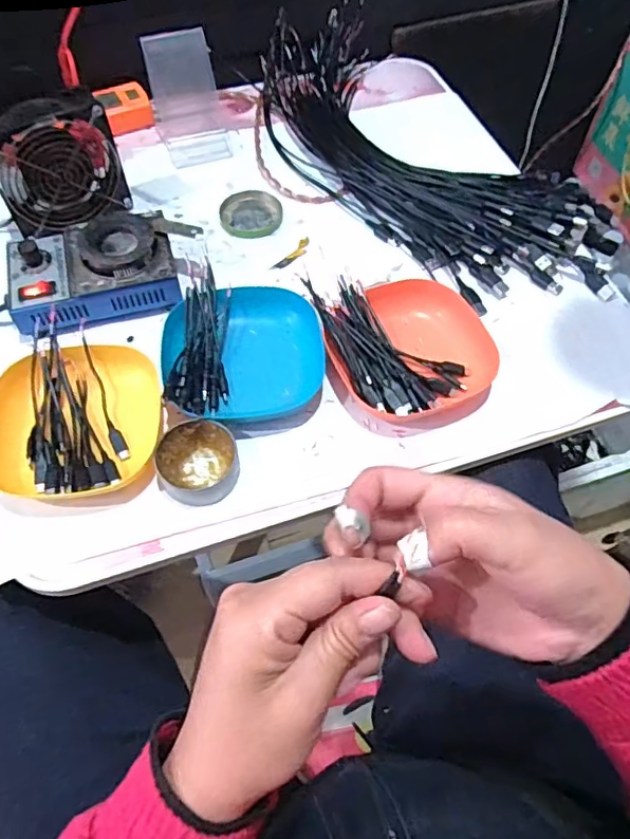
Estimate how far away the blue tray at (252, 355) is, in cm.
53.0
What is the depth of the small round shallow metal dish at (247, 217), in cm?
63.9
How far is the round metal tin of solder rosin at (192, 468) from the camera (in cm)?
47.2
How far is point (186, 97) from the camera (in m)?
0.631
